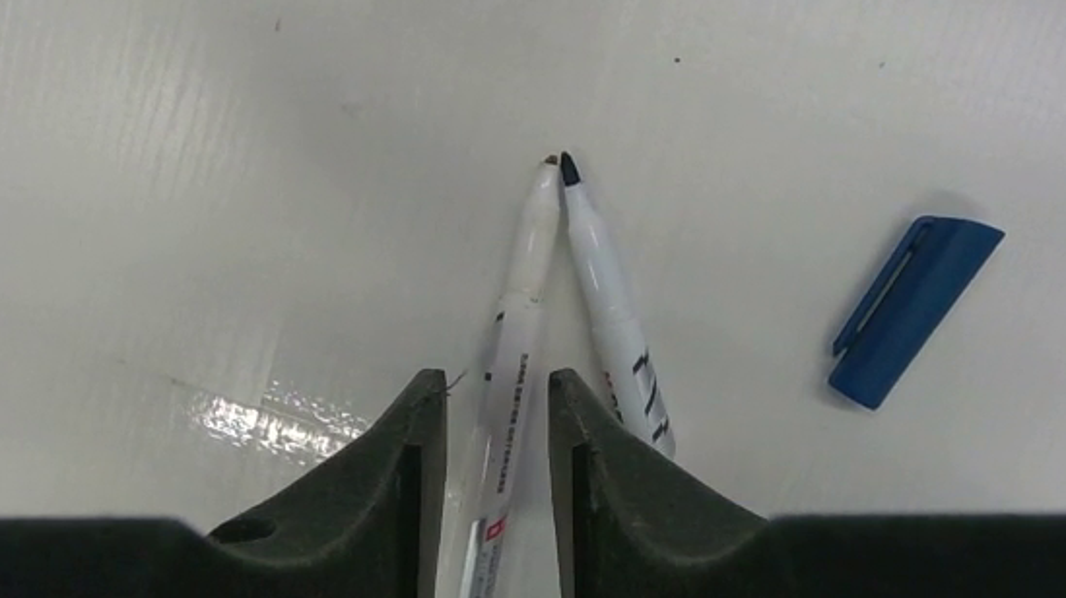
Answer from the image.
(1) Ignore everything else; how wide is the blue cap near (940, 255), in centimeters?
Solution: 1.4 centimeters
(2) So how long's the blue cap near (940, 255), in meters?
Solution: 0.040 meters
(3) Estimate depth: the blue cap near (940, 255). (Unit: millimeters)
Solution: 144 millimeters
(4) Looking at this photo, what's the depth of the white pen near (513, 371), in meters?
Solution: 0.161 meters
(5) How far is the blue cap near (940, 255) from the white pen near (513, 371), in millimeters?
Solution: 86 millimeters
